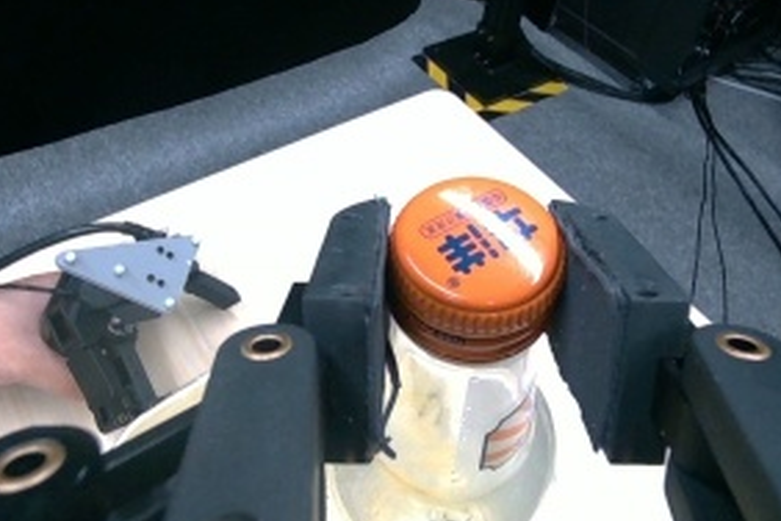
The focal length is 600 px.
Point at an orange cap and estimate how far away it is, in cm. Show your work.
Pixel: (477, 256)
Edge pixels: (476, 178), (476, 361)
Span in pixels = 361 − 178 = 183 px
True span ≈ 2.9 cm
Distance = focal length × true span ÷ span in pixels = 600 × 2.9 ÷ 183 = 9.5 cm
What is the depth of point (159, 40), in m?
1.225
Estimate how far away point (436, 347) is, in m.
0.090
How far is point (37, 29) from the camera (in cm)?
106.9
